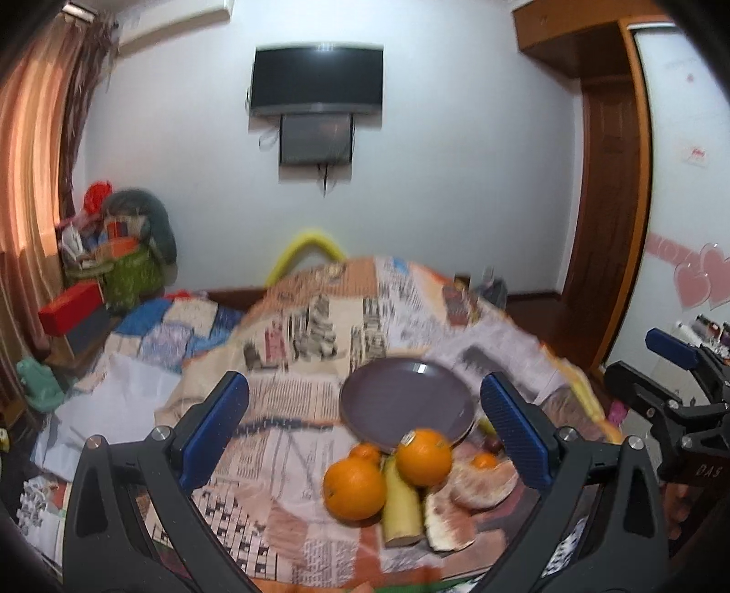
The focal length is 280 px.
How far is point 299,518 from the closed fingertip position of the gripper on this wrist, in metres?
0.219

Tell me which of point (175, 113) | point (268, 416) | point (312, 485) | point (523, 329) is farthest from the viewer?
point (523, 329)

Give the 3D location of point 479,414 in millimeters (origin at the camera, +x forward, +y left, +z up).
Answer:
(359, -165, -175)

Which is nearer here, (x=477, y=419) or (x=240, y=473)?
(x=240, y=473)

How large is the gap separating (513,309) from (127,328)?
2.394 m

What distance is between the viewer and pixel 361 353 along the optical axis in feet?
1.703

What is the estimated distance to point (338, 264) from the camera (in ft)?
2.894

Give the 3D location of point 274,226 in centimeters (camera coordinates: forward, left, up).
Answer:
(156.1, 53.6, 39.6)

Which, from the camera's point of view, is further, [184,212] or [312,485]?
[184,212]

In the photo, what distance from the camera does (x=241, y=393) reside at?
10.3 centimetres

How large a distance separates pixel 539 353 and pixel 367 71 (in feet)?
5.243

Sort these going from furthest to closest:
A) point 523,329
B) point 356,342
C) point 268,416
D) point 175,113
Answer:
point 523,329, point 175,113, point 356,342, point 268,416

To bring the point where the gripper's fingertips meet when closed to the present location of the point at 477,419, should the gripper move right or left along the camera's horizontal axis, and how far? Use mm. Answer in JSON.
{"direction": "right", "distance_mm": 159}

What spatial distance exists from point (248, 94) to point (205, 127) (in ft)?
1.050

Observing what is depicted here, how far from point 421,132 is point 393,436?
1.668 metres

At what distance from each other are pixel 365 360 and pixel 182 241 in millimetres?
1560

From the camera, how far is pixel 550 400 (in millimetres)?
389

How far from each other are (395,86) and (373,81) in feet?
0.540

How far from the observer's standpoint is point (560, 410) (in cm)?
36.2

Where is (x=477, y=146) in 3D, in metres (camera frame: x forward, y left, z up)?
(1.567, -0.734, 0.979)

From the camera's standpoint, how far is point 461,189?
1.676m

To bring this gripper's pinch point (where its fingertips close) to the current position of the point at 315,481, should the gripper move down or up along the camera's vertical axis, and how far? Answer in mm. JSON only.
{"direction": "down", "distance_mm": 170}

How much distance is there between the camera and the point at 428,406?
381 millimetres

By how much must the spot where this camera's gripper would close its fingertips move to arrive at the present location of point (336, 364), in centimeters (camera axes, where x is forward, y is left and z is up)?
(33.8, 5.0, -8.6)

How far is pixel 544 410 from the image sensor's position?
0.370 m

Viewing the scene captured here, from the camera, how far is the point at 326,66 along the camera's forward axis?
3.831 feet

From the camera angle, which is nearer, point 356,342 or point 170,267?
point 356,342
